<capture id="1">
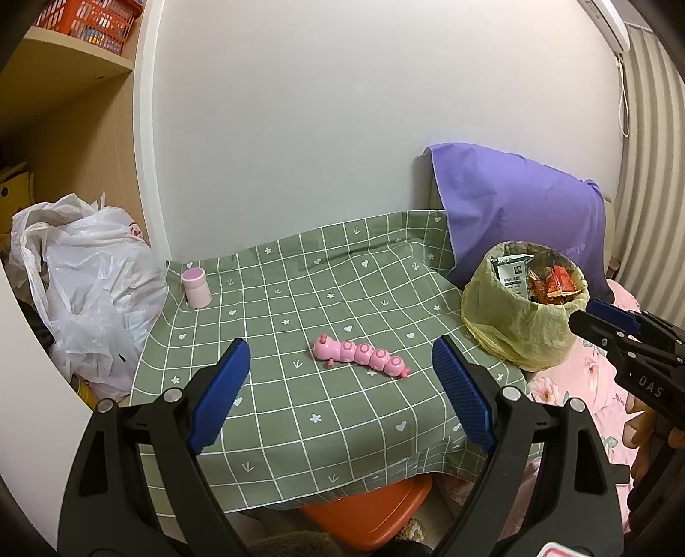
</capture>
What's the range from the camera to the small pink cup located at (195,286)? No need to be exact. about 18in
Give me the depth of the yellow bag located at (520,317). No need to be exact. about 13in
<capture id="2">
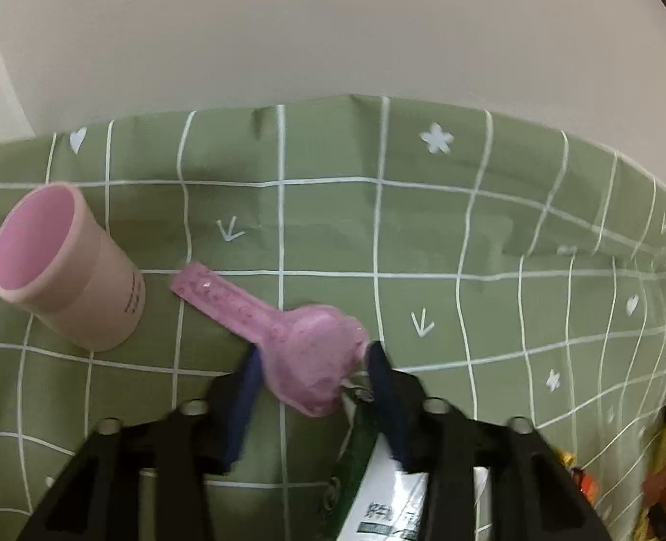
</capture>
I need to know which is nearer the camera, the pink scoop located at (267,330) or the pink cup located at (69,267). the pink cup
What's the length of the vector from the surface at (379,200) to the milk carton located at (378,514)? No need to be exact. about 5in
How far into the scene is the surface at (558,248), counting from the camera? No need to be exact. about 6in
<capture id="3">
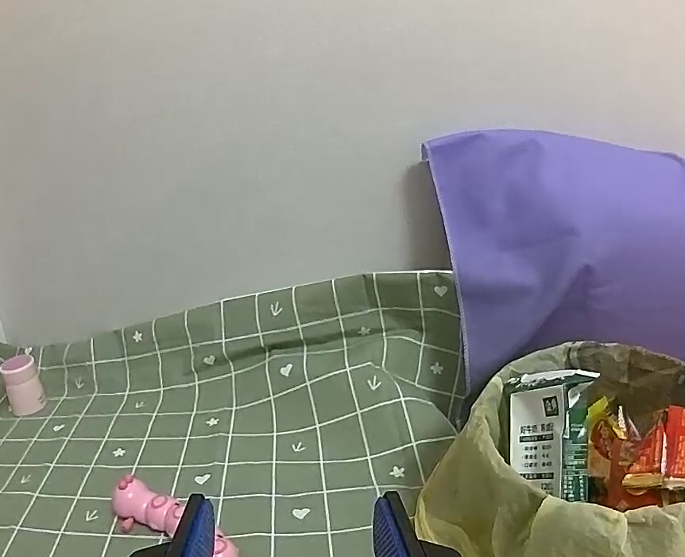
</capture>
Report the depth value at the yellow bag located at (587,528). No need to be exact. about 9in
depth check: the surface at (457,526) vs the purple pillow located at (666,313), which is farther the purple pillow located at (666,313)
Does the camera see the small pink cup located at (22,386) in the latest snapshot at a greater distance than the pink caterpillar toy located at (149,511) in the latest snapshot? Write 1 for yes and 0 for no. 1
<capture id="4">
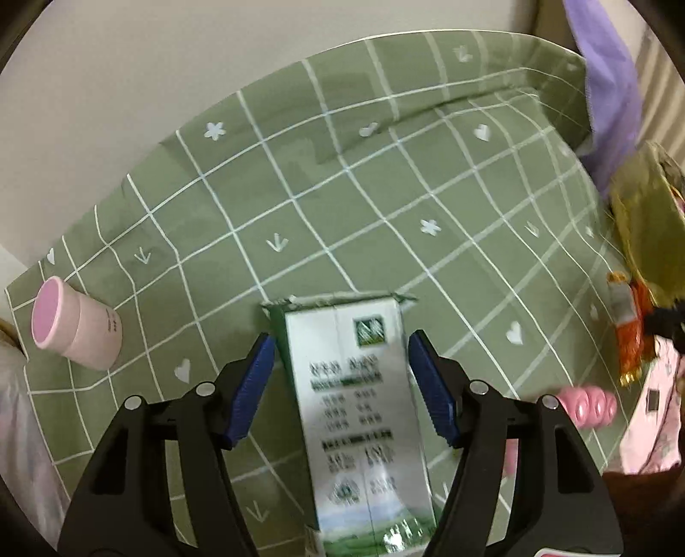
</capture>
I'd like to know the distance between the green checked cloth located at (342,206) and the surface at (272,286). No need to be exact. about 3in
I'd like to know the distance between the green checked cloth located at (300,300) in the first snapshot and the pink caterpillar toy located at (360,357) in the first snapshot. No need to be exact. about 8in
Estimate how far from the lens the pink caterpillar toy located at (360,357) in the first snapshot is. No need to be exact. about 14in
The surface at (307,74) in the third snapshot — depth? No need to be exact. about 21in
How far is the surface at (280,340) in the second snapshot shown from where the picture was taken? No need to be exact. about 5in
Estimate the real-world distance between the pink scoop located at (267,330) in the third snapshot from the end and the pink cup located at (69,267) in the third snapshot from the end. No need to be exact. about 3in
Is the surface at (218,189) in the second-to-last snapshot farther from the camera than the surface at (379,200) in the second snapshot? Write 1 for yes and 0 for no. 1
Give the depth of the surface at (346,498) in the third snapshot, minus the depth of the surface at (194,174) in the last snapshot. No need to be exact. 10in
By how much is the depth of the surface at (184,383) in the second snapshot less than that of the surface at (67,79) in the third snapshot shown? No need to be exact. 16in
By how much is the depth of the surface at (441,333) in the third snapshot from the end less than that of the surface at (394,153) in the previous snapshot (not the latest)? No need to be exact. 17in
